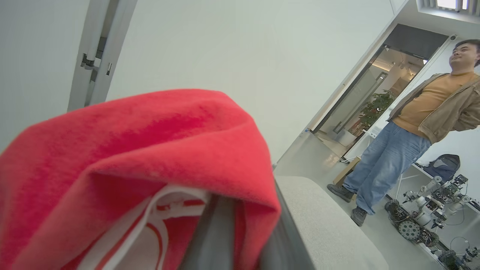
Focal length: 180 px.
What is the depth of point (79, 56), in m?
0.45
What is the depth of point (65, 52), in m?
0.43
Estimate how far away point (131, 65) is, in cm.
51.4
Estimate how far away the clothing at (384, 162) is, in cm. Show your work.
Actual span ≈ 83.2 cm
Opposite edges: (356, 197), (410, 132)
Span in the image = √((410 − 356)² + (197 − 132)²) = 85 px
Depth = focal length × actual span / span in the image = 180 × 83.2 / 85 = 176.2 cm
